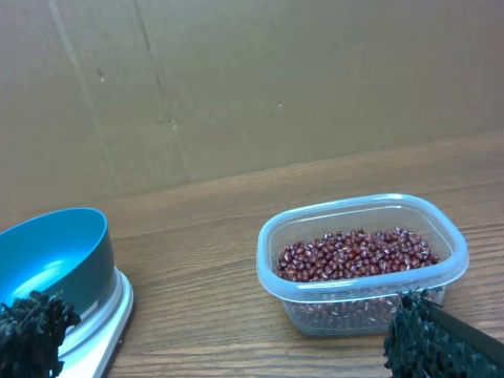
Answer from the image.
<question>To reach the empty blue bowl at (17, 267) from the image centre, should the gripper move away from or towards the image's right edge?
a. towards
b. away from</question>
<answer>b</answer>
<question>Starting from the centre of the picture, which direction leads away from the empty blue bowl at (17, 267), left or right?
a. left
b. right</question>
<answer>b</answer>
